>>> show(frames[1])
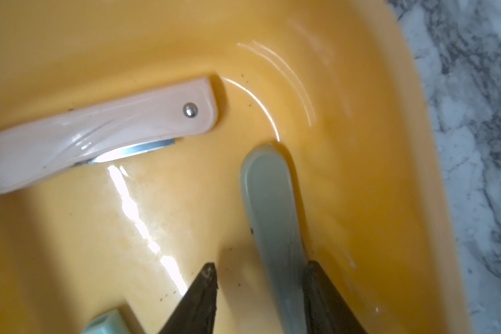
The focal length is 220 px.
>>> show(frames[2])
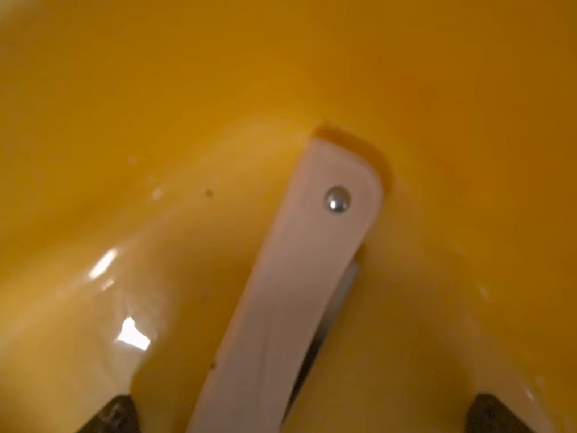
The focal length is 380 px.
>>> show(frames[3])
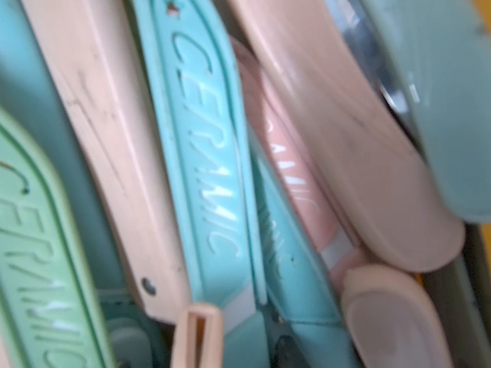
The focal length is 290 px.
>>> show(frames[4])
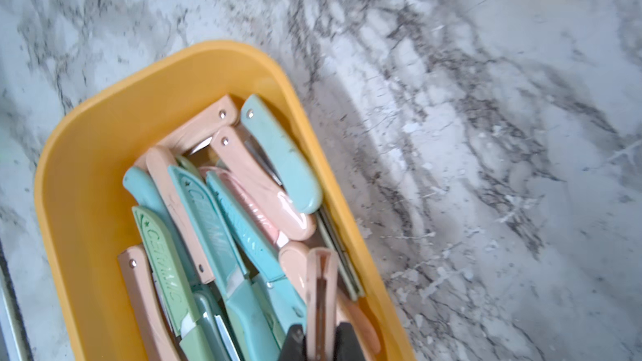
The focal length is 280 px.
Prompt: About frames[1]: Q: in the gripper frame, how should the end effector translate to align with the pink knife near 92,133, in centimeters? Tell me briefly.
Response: I'd say 6.7cm left and 5.4cm up.

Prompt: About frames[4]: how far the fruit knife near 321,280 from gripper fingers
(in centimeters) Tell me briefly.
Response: About 3.2cm straight-line.

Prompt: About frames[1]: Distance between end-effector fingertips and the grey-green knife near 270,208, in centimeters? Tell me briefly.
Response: About 2.8cm straight-line.

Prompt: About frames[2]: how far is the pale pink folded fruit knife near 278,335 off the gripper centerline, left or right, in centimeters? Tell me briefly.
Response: My estimate is 0.4cm left.

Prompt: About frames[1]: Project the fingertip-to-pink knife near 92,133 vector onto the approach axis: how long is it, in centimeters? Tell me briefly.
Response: Around 2.0cm to go.

